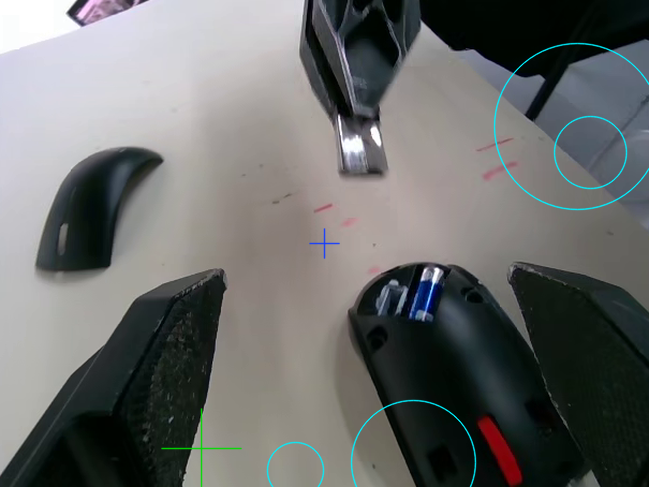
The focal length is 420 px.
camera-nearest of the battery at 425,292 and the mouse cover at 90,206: the battery
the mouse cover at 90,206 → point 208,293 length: 8.8 inches
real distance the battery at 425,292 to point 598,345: 4.0 inches
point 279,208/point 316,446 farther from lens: point 279,208
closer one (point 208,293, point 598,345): point 598,345
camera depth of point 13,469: 2.1 inches
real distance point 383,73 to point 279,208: 6.1 inches
